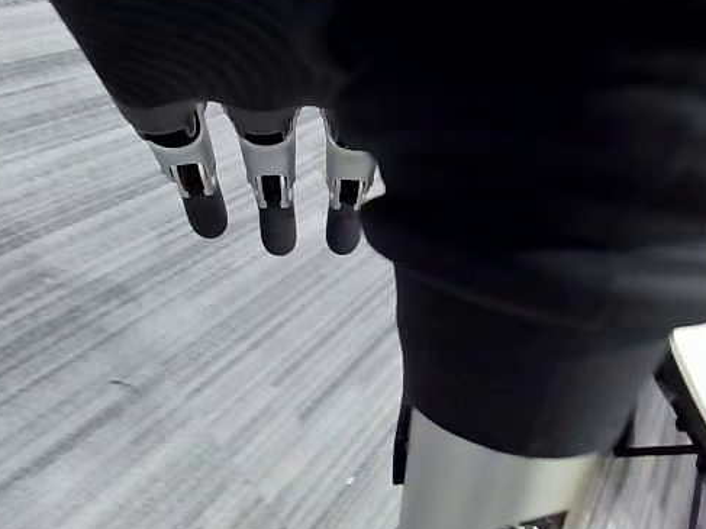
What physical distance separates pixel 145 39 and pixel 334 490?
68.6 centimetres

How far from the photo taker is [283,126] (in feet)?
0.463

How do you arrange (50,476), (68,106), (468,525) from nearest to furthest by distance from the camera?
1. (468,525)
2. (50,476)
3. (68,106)

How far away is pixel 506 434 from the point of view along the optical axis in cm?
5.7

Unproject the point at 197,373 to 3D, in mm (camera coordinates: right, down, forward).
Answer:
(-215, 152, 593)

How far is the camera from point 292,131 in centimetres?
15.1

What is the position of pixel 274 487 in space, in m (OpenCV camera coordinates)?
(-0.113, 0.320, 0.594)

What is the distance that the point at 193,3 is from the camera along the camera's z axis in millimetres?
66

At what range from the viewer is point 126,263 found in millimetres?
594

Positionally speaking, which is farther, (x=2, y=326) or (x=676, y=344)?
(x=676, y=344)

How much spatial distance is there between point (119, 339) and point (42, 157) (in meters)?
0.256

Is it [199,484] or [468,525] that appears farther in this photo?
[199,484]

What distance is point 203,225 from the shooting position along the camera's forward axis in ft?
0.596

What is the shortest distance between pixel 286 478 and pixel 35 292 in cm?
40.5

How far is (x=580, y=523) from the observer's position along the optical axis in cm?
95.8

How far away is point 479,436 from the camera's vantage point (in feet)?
0.197

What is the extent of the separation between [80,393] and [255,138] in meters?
0.506

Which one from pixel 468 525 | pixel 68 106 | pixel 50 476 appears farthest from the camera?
pixel 68 106

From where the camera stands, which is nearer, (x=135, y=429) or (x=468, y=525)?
(x=468, y=525)

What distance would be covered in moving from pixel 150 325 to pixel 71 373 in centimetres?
10.4

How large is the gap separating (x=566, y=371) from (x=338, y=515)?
2.269 feet

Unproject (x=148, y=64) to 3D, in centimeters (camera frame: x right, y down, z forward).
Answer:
(-3.7, -3.6, 8.4)

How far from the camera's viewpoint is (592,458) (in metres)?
0.057
